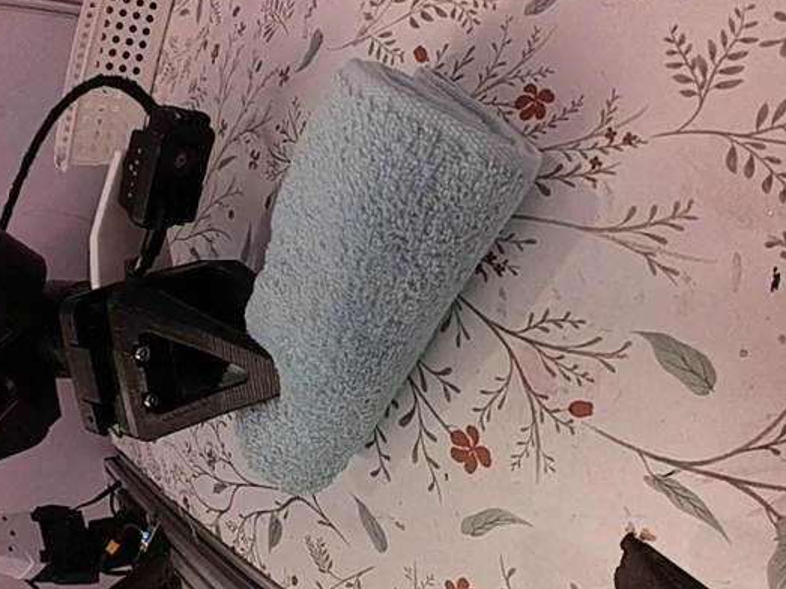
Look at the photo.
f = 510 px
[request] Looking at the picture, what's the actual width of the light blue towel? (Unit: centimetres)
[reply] 6.4 cm
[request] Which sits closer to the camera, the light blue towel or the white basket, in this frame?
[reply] the light blue towel
